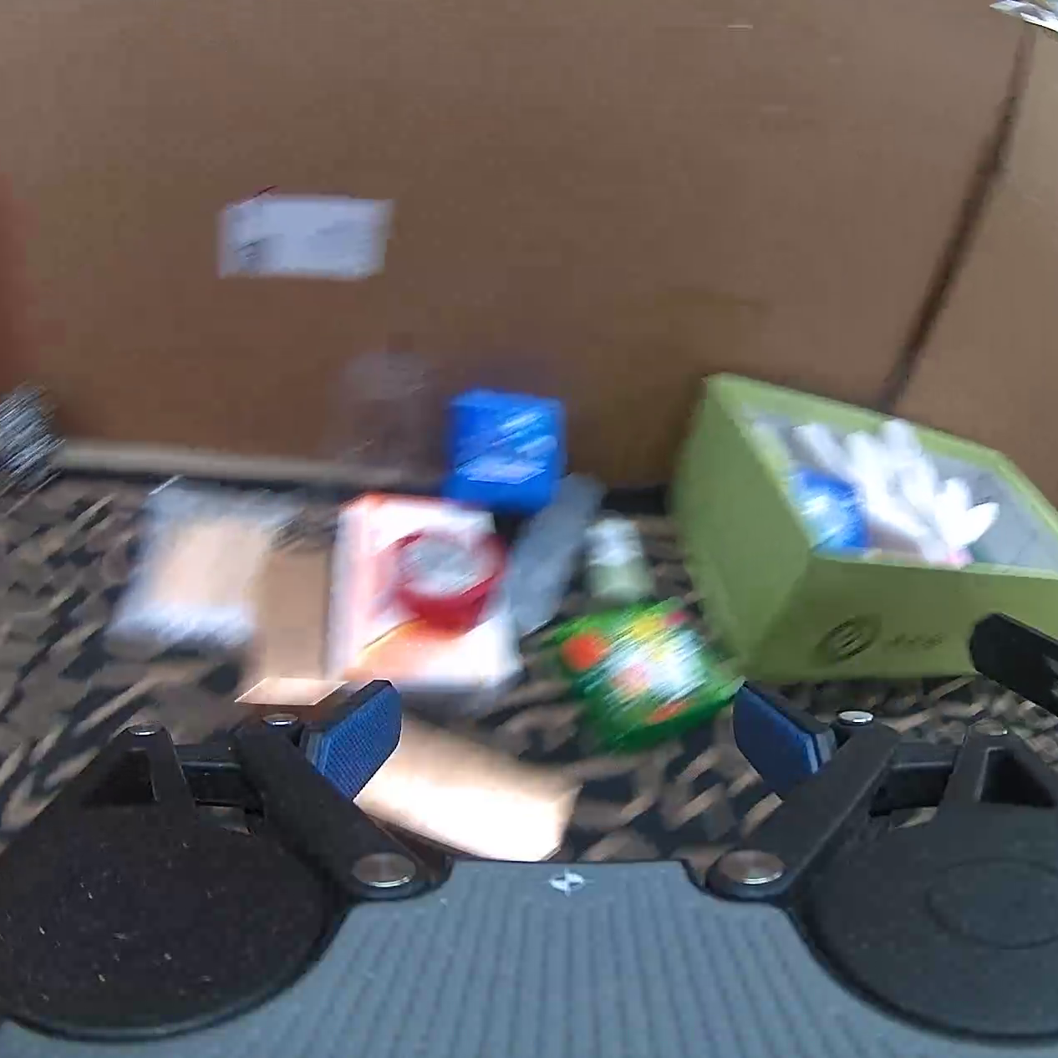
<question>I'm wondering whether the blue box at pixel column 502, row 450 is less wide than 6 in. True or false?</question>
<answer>True.</answer>
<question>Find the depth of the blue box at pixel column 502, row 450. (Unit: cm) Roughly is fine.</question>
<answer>About 31 cm.</answer>
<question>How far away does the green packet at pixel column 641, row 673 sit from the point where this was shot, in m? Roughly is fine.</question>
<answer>Around 0.25 m.</answer>
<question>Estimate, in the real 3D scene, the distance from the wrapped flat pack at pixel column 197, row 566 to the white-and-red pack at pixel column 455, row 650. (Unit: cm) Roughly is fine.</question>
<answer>They're about 13 cm apart.</answer>
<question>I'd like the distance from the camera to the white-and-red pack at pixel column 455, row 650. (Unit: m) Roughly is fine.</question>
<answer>Its depth is about 0.24 m.</answer>
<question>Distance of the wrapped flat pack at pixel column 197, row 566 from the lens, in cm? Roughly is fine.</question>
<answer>It's roughly 25 cm from the lens.</answer>
